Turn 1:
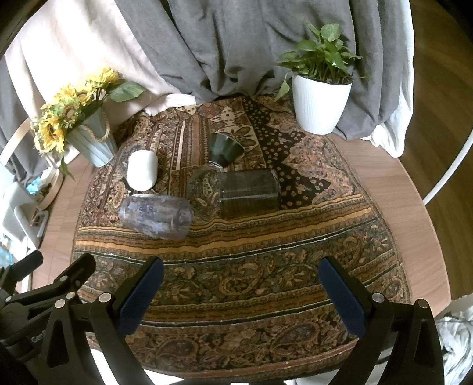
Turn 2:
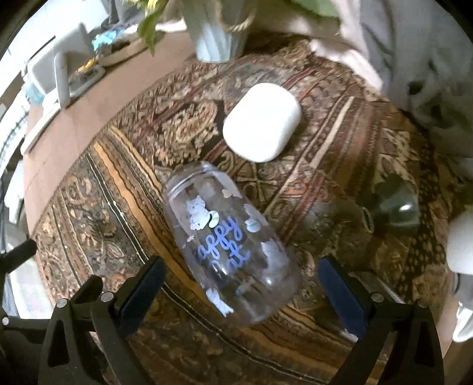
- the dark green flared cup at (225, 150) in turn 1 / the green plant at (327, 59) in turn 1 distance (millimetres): 276
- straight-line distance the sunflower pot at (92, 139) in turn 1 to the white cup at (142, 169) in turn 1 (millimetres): 221
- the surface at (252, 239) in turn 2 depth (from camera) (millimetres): 112
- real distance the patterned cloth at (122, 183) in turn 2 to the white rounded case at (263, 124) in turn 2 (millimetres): 174
